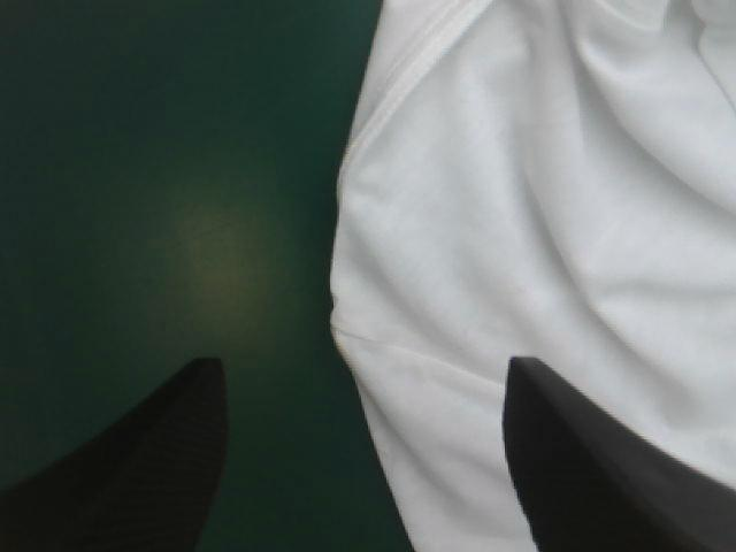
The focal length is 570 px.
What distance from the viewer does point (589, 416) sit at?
0.091 meters

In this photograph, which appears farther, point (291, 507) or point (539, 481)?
point (291, 507)

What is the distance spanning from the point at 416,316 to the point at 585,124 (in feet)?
0.248

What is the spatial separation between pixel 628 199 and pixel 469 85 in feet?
0.183

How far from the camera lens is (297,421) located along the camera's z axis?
0.662 ft

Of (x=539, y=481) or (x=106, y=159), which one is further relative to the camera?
(x=106, y=159)

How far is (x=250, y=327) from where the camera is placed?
0.645 feet

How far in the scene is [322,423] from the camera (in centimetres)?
20.1

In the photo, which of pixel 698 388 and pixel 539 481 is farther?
pixel 698 388

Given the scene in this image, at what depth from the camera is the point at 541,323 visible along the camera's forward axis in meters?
0.173

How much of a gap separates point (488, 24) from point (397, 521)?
16.9 cm

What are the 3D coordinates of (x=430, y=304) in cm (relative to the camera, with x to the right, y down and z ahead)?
(2.1, 1.8, 18.1)

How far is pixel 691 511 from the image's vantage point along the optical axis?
6.6 centimetres

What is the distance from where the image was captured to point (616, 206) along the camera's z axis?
163 mm

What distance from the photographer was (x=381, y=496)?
205 mm

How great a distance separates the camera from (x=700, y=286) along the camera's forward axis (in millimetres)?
169

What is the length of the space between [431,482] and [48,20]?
0.197m

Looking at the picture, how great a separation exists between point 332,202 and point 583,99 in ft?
0.262

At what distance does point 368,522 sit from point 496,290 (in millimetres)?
100

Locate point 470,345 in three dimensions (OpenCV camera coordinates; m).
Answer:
(0.034, 0.031, 0.182)

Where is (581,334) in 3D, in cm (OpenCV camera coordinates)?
(6.5, 2.6, 17.0)
